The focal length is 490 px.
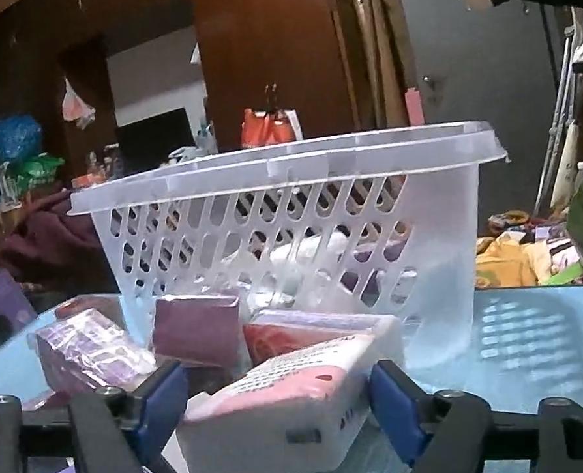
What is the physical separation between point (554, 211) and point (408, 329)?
1.61m

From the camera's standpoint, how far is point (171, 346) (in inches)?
8.14

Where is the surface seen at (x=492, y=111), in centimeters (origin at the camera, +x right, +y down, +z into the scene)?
(107.4, -67.8, 239.2)

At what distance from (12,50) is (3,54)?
0.11 m

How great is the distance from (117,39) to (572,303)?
330.7 centimetres

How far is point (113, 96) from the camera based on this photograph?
3.37 meters

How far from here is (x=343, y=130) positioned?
2.39m

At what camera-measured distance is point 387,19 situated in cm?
255.4

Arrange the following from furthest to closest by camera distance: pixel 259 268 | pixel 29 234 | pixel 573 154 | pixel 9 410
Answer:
pixel 573 154, pixel 29 234, pixel 259 268, pixel 9 410

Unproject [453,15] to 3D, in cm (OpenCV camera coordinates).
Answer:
(87.2, -119.4, 231.9)

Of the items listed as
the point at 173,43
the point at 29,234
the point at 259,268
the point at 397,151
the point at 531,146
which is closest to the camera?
the point at 397,151

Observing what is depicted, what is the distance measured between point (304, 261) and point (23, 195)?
10.360ft

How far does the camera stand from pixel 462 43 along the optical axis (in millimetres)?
2351

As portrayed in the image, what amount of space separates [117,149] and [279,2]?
162.3cm

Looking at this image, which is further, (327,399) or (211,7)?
(211,7)

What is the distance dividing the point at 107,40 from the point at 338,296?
326.1cm

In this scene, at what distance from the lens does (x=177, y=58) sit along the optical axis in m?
3.09

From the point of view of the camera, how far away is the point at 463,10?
7.531 ft

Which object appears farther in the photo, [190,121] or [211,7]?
[190,121]

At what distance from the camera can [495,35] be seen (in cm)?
228.1

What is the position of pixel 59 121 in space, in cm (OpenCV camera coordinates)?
(-160.6, -81.2, 303.8)

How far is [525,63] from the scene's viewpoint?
2268mm

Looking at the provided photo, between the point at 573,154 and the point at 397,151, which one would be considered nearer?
the point at 397,151
